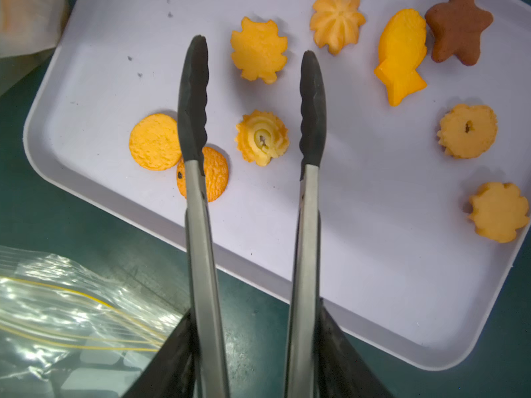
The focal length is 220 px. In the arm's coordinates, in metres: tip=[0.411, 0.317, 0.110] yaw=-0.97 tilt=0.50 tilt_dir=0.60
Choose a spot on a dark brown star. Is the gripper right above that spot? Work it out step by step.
Dark brown star: at (456, 21)
Where the gripper would land: (254, 264)
Offset right in the picture ≈ 0.150 m
Offset up in the picture ≈ 0.175 m
Picture right, in the arm's axes = (cos(yaw), sin(yaw)) = (cos(-0.97), sin(-0.97)) = (0.565, -0.825)
Picture up, in the arm's axes = (-sin(yaw), cos(yaw)) = (0.825, 0.565)
Move = offset right × picture right + offset up × picture up = 0.150 × (0.565, -0.825) + 0.175 × (0.825, 0.565) = (0.229, -0.025) m
Target = tip + move = (0.411, 0.317) + (0.229, -0.025) = (0.640, 0.292) m
Distance to move = √(0.229² + (-0.025)²) = 0.230 m
Lined up (within 0.02 m)? 0.230 ≥ 0.02, so no
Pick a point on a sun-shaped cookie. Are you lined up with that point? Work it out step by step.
Sun-shaped cookie: at (260, 47)
Where the gripper would land: (254, 264)
Offset right in the picture ≈ 0.004 m
Offset up in the picture ≈ 0.158 m
Picture right, in the arm's axes = (cos(yaw), sin(yaw)) = (cos(-0.97), sin(-0.97)) = (0.565, -0.825)
Picture up, in the arm's axes = (-sin(yaw), cos(yaw)) = (0.825, 0.565)
Move = offset right × picture right + offset up × picture up = 0.004 × (0.565, -0.825) + 0.158 × (0.825, 0.565) = (0.133, 0.086) m
Target = tip + move = (0.411, 0.317) + (0.133, 0.086) = (0.544, 0.403) m
Distance to move = √(0.133² + 0.086²) = 0.158 m
Lined up (within 0.02 m)? 0.158 ≥ 0.02, so no
